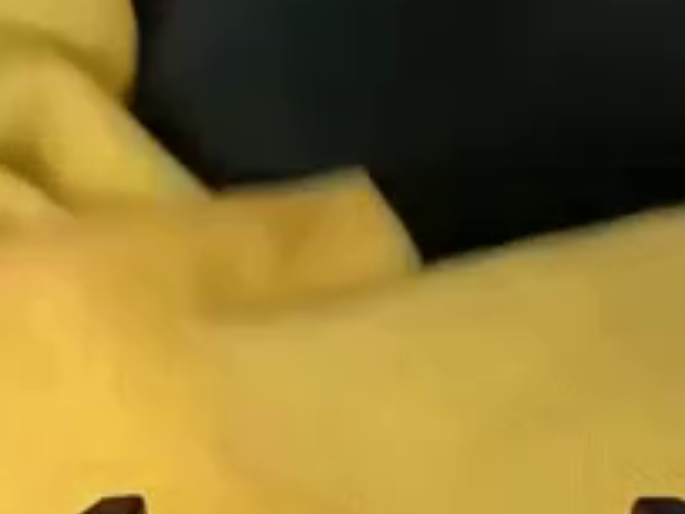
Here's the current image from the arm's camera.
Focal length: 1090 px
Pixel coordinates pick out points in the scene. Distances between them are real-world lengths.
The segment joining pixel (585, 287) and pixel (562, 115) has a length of 4.6 cm.
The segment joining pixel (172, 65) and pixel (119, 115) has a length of 1.7 cm.
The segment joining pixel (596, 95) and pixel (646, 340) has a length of 5.4 cm.
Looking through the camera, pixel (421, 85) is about 19.7 cm away.
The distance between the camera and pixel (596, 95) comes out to 19.5 cm.
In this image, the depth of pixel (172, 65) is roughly 20.0 cm.
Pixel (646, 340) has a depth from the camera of 15.9 cm.
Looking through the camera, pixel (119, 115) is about 18.9 cm away.
